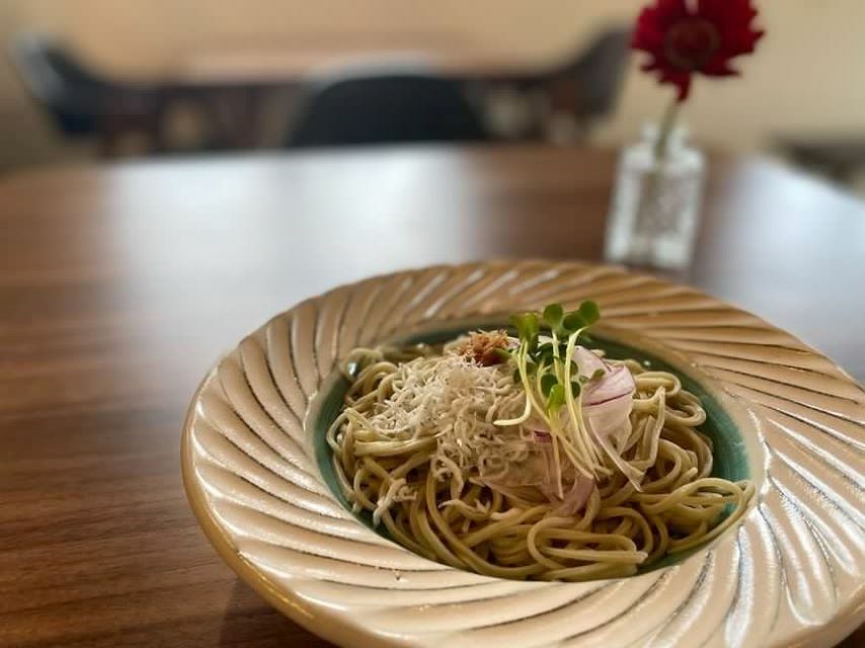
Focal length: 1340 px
[request] What distance is the flower stem at column 652, row 190 from the camera at?
1. 13.5 in 2. 28.0 in
[reply] 2. 28.0 in
[request] What distance is the cooked noodle pile from the camera at?
1. 12.8 in 2. 19.9 in
[reply] 2. 19.9 in
[request] What distance is pixel column 762, row 480 from the camera at?
1. 38.3 in 2. 19.6 in
[reply] 2. 19.6 in
[request] What distance is the glass vase from the camera at?
1. 28.1 in 2. 60.4 in
[reply] 1. 28.1 in
[request] What distance is the shredded white fish from the camera at?
1. 12.0 in 2. 20.0 in
[reply] 2. 20.0 in
[request] What distance is pixel column 862, row 220 from the camera at?
1. 31.0 in 2. 3.7 in 3. 7.5 in 4. 15.2 in
[reply] 1. 31.0 in
[request] What distance is pixel column 713, row 392 from the camera at?
1. 21.5 in 2. 13.9 in 3. 33.3 in
[reply] 1. 21.5 in
[request] Tell me how far into the scene pixel column 257, row 539 sits, measured from the camera.
1. 18.2 in 2. 25.6 in
[reply] 1. 18.2 in
